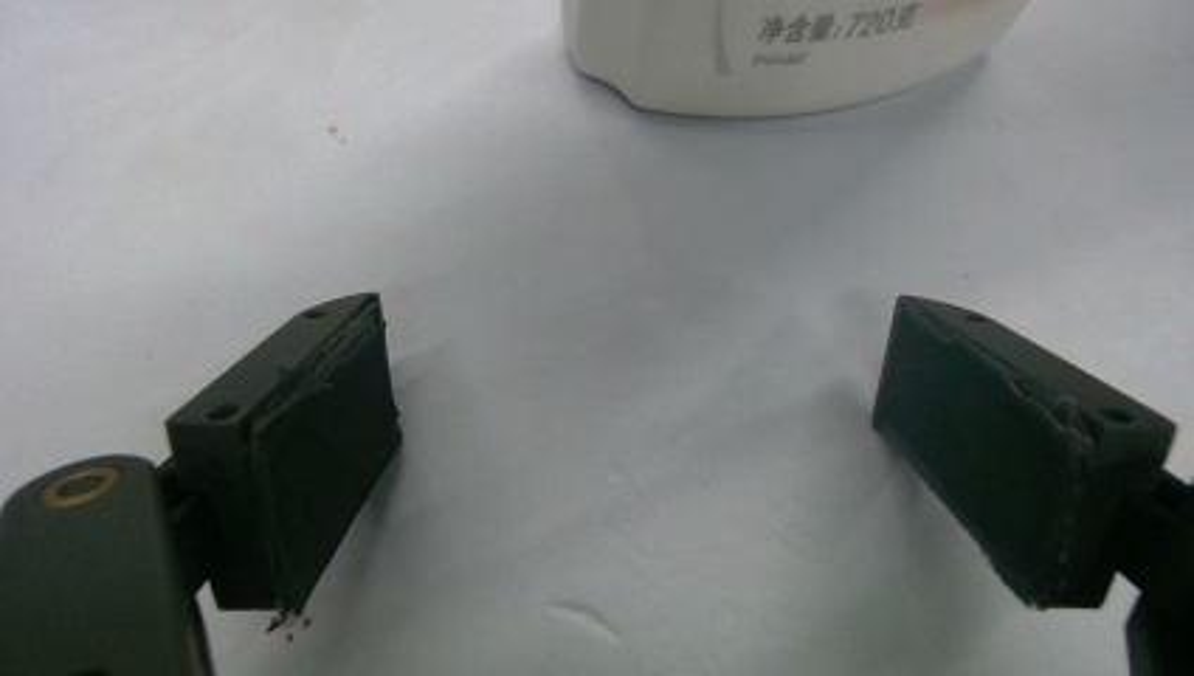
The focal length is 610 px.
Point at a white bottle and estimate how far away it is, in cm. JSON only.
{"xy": [702, 57], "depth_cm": 11.2}
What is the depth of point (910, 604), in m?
0.09
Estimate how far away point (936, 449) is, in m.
0.08
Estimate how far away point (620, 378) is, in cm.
10.3
